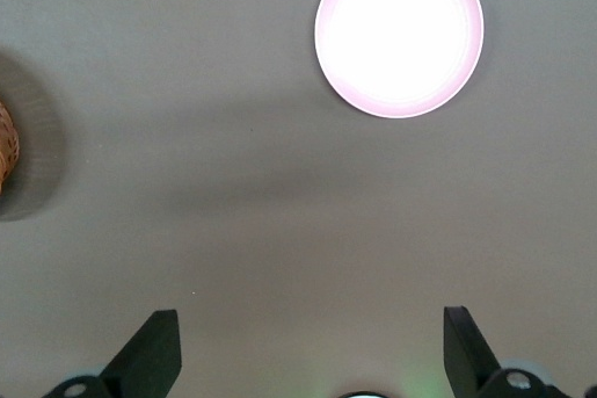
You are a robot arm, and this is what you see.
Vertical offset of the pink plate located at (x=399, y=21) w.r.t. gripper axis, tool frame.
Answer:
In the gripper frame, the vertical correction needed to align with the pink plate is 6.7 inches up.
what sideways move puts the gripper in line with the pink plate?
Answer:
Centering the tool tip on the pink plate calls for a sideways translation of 3.3 inches to the right.
From the camera, how far is the pink plate?
Answer:
Seen from the camera, the pink plate lies at a depth of 20.9 inches.
